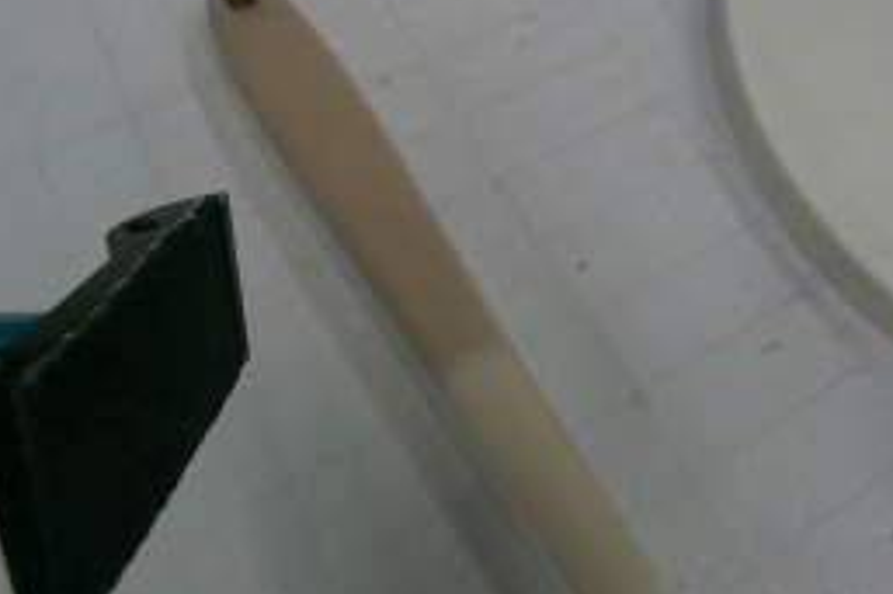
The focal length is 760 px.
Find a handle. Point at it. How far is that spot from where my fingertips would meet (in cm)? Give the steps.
Where the fingertips would meet: at (555, 237), depth: about 11.2 cm
Handle: at (293, 85), depth: about 17.3 cm
Forward = object depth - fingertip depth = 17.3 - 11.2 = 6.1 cm
Right of the fingertips: about -5.5 cm
Down from the fingertips: about -3.1 cm
Distance = sqrt(forward^2 + right^2 + down^2) = sqrt(6.1^2 + (-5.5)^2 + (-3.1)^2) = 8.8 cm
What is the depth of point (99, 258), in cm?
16.9
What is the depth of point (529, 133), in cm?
18.6
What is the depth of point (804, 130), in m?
0.175
